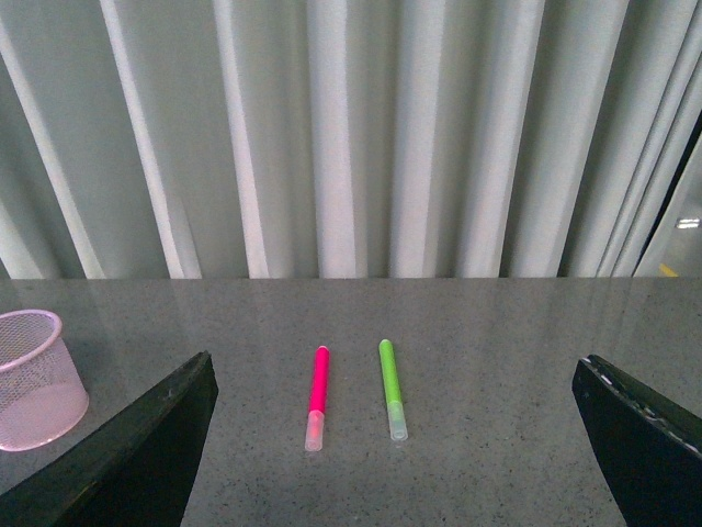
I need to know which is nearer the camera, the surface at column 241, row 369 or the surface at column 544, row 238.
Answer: surface at column 241, row 369
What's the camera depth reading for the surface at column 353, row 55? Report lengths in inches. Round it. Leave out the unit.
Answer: 20
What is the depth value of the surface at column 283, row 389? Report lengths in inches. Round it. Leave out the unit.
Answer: 18
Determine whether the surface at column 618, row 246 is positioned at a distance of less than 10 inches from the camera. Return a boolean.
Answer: false
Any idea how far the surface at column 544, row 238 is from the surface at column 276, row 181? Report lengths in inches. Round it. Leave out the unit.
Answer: 15
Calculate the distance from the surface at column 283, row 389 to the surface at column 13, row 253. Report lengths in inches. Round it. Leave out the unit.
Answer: 20
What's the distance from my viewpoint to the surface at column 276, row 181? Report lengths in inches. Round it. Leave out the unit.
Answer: 24
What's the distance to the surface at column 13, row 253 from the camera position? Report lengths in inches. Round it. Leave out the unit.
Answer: 26
